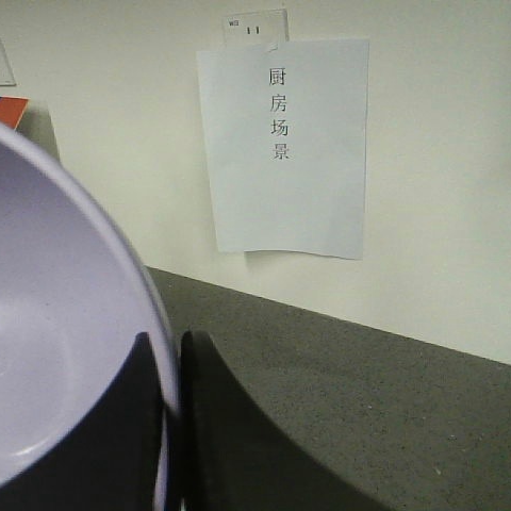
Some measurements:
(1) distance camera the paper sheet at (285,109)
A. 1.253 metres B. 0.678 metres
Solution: B
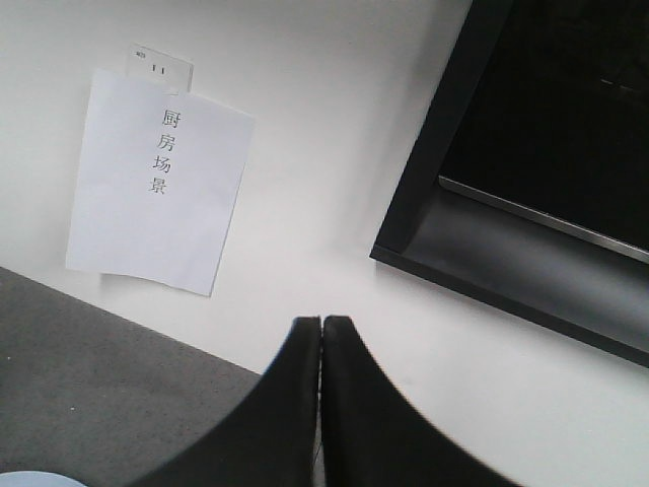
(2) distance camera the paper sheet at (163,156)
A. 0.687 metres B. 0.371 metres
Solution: A
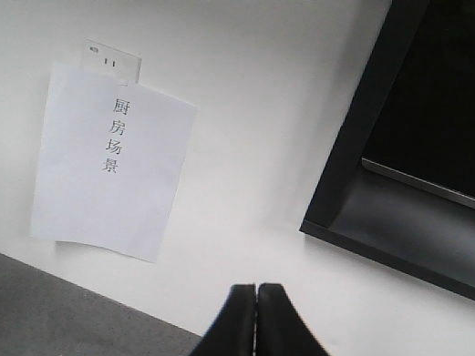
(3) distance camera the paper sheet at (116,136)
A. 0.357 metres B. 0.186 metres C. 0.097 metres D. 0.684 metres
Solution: D
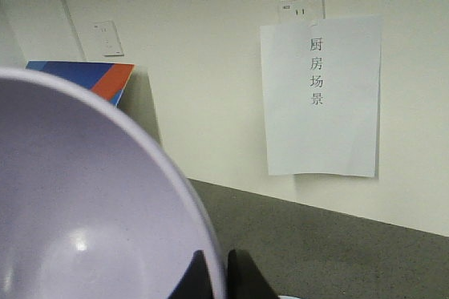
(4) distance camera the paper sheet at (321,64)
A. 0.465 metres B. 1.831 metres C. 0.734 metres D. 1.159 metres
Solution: C
